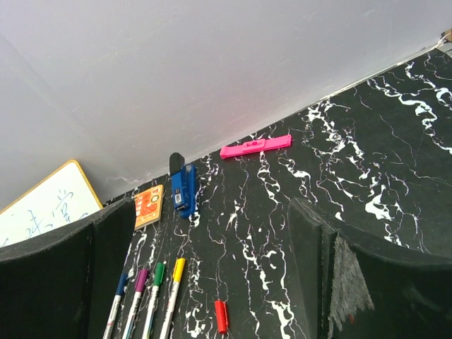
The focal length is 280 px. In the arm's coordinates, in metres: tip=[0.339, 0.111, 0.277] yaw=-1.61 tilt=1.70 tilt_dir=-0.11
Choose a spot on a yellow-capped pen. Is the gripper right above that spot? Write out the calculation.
Yellow-capped pen: at (178, 271)
Going straight down, the gripper lands: below the picture
Offset right in the picture ≈ -0.216 m
Offset up in the picture ≈ 0.135 m
Picture right, in the arm's axes = (cos(yaw), sin(yaw)) = (cos(-1.61), sin(-1.61)) = (-0.039, -0.999)
Picture up, in the arm's axes = (-sin(yaw), cos(yaw)) = (0.999, -0.039)
Move = offset right · picture right + offset up · picture up = -0.216 · (-0.039, -0.999) + 0.135 · (0.999, -0.039) = (0.143, 0.211) m
New position = tip + move = (0.339, 0.111) + (0.143, 0.211) = (0.482, 0.322) m
Length of the move = √(0.143² + 0.211²) = 0.255 m
Lined up (within 0.02 m)? 0.255 ≥ 0.02, so no
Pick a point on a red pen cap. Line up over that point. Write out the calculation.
Red pen cap: at (220, 305)
Going straight down, the gripper lands: below the picture
Offset right in the picture ≈ -0.138 m
Offset up in the picture ≈ 0.064 m
Picture right, in the arm's axes = (cos(yaw), sin(yaw)) = (cos(-1.61), sin(-1.61)) = (-0.039, -0.999)
Picture up, in the arm's axes = (-sin(yaw), cos(yaw)) = (0.999, -0.039)
Move = offset right · picture right + offset up · picture up = -0.138 · (-0.039, -0.999) + 0.064 · (0.999, -0.039) = (0.069, 0.135) m
New position = tip + move = (0.339, 0.111) + (0.069, 0.135) = (0.408, 0.246) m
Length of the move = √(0.069² + 0.135²) = 0.152 m
Lined up to begin with (within 0.02 m)? 0.152 ≥ 0.02, so no
